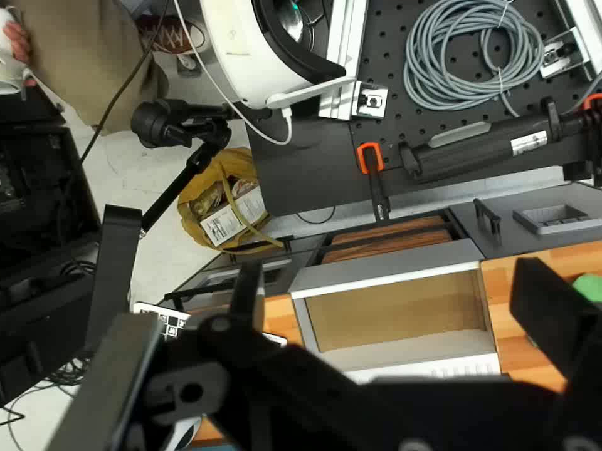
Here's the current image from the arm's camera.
Question: Which of these two is further from the camera: the spot at pixel x=401, y=339, the spot at pixel x=190, y=143?
Answer: the spot at pixel x=401, y=339

Question: Which of these two is further from the camera: the spot at pixel x=231, y=186, the spot at pixel x=383, y=344?
Answer: the spot at pixel x=231, y=186

Question: Which of these two is further from the camera: the spot at pixel x=53, y=73, the spot at pixel x=443, y=276?
Answer: the spot at pixel x=443, y=276

